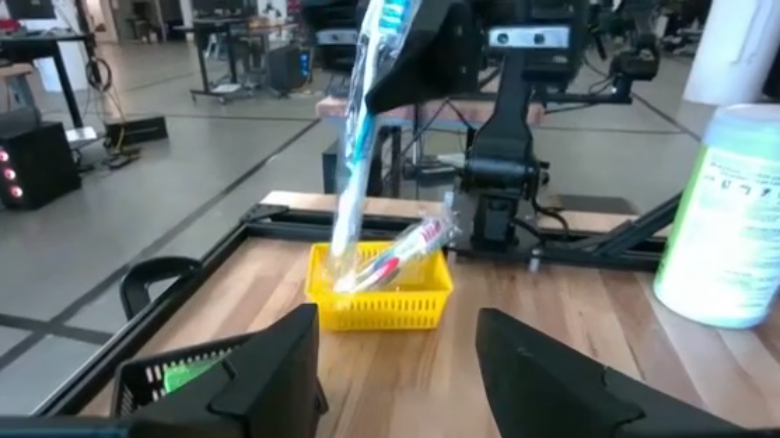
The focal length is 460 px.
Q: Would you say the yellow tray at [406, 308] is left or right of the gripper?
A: right
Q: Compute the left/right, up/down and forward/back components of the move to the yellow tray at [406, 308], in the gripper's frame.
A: right by 3.9 cm / down by 15.7 cm / forward by 32.9 cm
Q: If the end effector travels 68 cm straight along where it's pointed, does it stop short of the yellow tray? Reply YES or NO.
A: NO
